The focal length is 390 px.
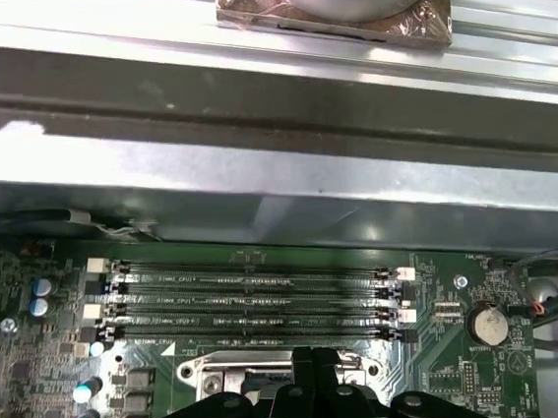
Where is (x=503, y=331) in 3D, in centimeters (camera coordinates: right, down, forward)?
(12.2, 6.7, 20.6)

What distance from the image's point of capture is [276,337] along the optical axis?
0.195 m

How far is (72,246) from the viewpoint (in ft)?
0.632

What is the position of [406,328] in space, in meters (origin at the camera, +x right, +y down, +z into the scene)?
(0.063, 0.059, 0.189)

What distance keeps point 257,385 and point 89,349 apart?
8.1 cm

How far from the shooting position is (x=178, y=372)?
7.36 inches

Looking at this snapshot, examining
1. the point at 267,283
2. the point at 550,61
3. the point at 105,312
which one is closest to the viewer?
the point at 105,312

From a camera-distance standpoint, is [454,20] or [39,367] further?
[454,20]

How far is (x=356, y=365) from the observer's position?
0.195m

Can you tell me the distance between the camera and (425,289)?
21.1cm

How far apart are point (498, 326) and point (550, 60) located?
0.205 m

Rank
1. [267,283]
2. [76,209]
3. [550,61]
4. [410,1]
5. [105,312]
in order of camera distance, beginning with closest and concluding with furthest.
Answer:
[76,209], [105,312], [267,283], [410,1], [550,61]

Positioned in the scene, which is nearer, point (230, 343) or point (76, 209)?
point (76, 209)

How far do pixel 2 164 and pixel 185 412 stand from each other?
7.4 centimetres

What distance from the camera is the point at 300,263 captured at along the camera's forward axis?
0.669 ft

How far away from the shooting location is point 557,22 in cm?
28.8

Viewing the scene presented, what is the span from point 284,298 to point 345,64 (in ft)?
0.526

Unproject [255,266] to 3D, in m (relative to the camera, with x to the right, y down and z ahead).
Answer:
(-0.012, 0.029, 0.201)

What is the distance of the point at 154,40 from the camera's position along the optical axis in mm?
244

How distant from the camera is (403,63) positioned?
0.863 feet

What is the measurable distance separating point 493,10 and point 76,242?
316 millimetres

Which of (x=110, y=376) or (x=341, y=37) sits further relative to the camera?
(x=341, y=37)

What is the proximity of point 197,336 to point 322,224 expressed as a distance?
8.9 cm
